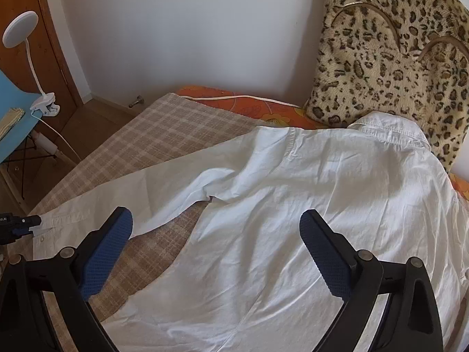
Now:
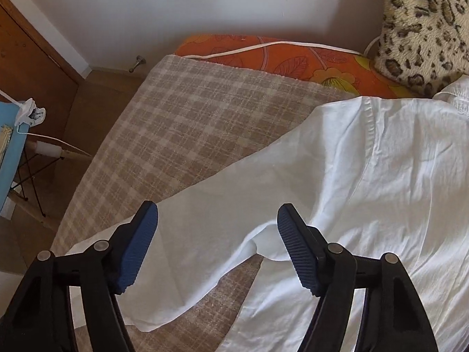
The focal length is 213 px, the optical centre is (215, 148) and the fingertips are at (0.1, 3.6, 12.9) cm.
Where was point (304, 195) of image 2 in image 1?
[239, 166]
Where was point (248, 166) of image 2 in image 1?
[210, 151]
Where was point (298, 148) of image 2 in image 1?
[241, 143]
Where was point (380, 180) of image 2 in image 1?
[293, 169]
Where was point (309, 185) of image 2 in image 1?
[243, 161]
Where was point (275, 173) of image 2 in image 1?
[225, 155]
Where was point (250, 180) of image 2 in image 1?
[210, 157]
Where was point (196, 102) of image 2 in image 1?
[183, 122]
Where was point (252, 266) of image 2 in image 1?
[201, 207]
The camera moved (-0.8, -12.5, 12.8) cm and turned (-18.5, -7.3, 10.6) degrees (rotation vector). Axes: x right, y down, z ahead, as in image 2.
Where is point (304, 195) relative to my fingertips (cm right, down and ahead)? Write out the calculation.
Same point in image 1: (239, 166)
Lens distortion: small
With the camera's turn undone = (239, 166) rotated by (18.5, 7.3, -10.6) degrees = (265, 88)
Parallax in y = 88 - 195 = -107 px
Pixels from centre = 88 - 148 = -60 px
Depth = (focal length × move down - pixels from centre × move ahead) / parallax = (213 × (-12.5) - (-60) × 12.8) / (-107) = (-2662.5 - (-768)) / (-107) = -1894.5 / (-107) = 17.7 cm
Right of the camera ≈ 8.0 cm
Down from the camera ≈ 4.2 cm
Offset = (right, down, depth) - fingertips = (8.0, 4.2, 17.7) - (0.1, 3.6, 12.9) = (7.9, 0.6, 4.8) cm
Between the fingers? no
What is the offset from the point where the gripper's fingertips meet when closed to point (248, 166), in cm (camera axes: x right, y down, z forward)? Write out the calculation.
Same point in image 1: (210, 151)
Lens distortion: small
With the camera's turn undone = (210, 151) rotated by (18.5, 7.3, -10.6) degrees = (232, 79)
Parallax in y = 79 - 166 = -87 px
Pixels from centre = 79 - 148 = -69 px
Depth = (focal length × move down - pixels from centre × move ahead) / parallax = (213 × (-12.5) - (-69) × 12.8) / (-87) = (-2662.5 - (-883.2)) / (-87) = -1779.3 / (-87) = 20.5 cm
Right of the camera = (x - centre x) × depth / focal length = (248 - 215) × 20.5 / 213 = 3.2 cm
Down from the camera = (y - centre y) × depth / focal length = (166 - 148) × 20.5 / 213 = 1.7 cm
Offset = (right, down, depth) - fingertips = (3.2, 1.7, 20.5) - (0.1, 3.6, 12.9) = (3.1, -1.9, 7.6) cm
Between the fingers? no
